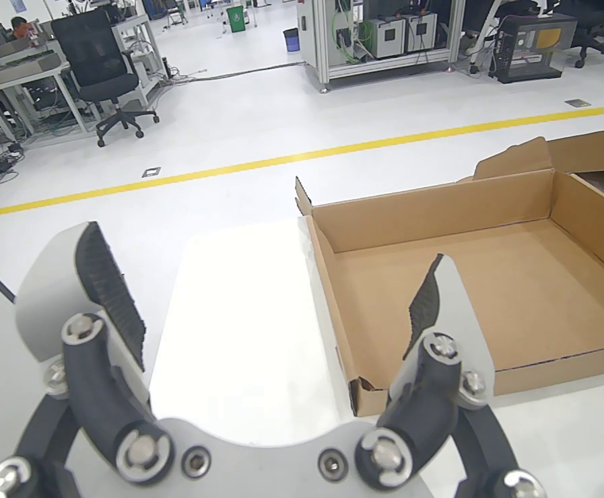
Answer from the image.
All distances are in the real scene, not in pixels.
* **Distance (the spot at pixel (x=602, y=94), the spot at pixel (x=264, y=165)):** 2.47 metres
* **more distant of the spot at pixel (x=243, y=187) / the spot at pixel (x=601, y=210):** The spot at pixel (x=243, y=187)
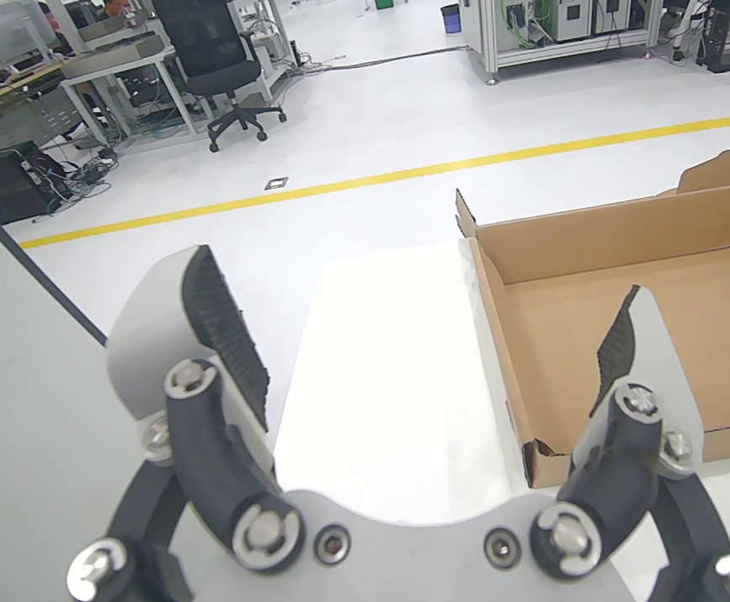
* **Distance (the spot at pixel (x=188, y=228), the spot at pixel (x=530, y=120)):** 1.99 metres
* **more distant of the spot at pixel (x=240, y=30) / the spot at pixel (x=37, y=309):** The spot at pixel (x=240, y=30)
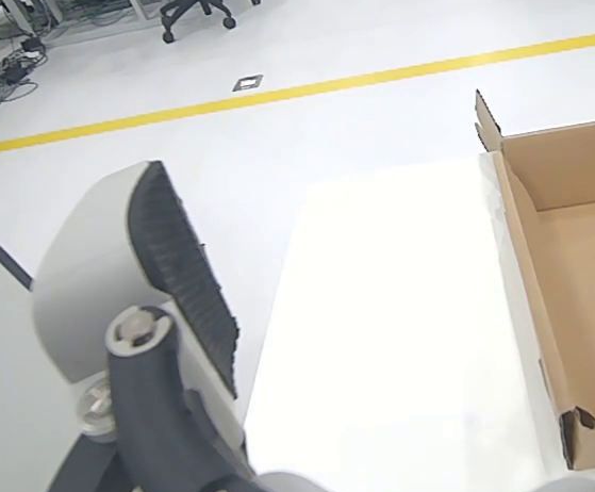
* **Distance (the spot at pixel (x=356, y=97), the spot at pixel (x=208, y=133)):** 0.60 metres
* **more distant of the spot at pixel (x=465, y=256) / the spot at pixel (x=356, y=97):** The spot at pixel (x=356, y=97)
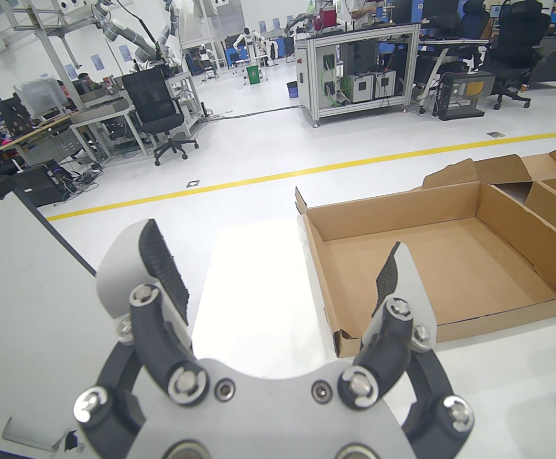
* **Distance (the spot at pixel (x=91, y=425), the spot at pixel (x=412, y=242)):** 0.44 metres
* **more distant of the spot at pixel (x=384, y=216) / the spot at pixel (x=383, y=425):** The spot at pixel (x=384, y=216)
